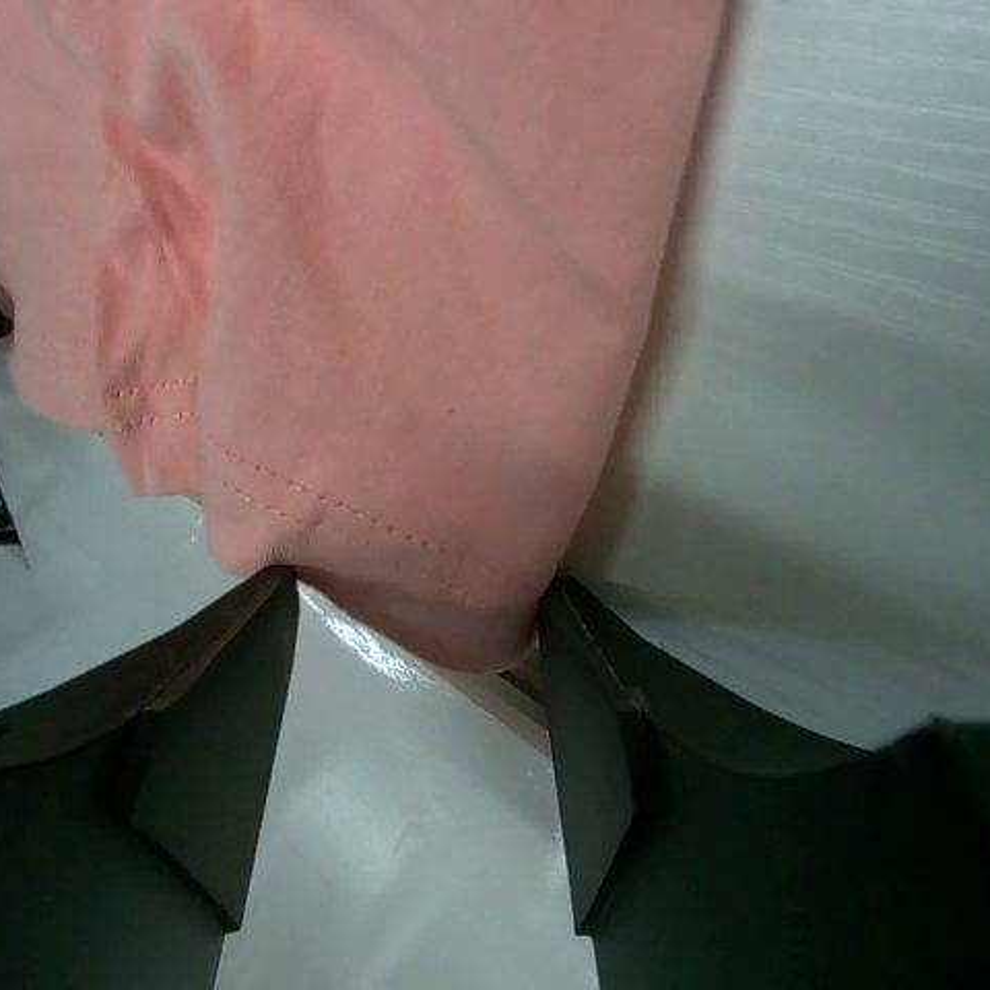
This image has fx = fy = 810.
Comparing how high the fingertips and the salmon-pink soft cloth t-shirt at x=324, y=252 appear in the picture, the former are lower.
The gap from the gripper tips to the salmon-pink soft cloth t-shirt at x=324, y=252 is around 6.3 cm.
